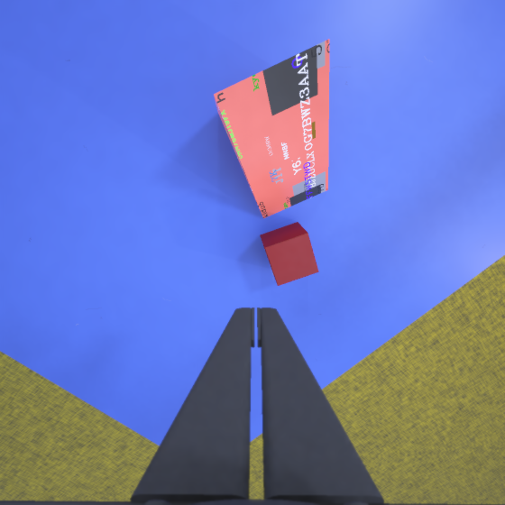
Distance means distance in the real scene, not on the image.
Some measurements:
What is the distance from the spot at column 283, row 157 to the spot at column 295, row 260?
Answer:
3.7 in
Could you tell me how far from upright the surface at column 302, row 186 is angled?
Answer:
47°
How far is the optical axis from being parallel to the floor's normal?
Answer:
21°
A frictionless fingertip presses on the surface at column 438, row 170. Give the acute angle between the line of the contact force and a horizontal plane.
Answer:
90°
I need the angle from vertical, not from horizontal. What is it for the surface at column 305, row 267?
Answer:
90°
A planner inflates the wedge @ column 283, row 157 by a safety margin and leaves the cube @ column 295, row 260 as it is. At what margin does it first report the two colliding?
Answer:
0.6 in
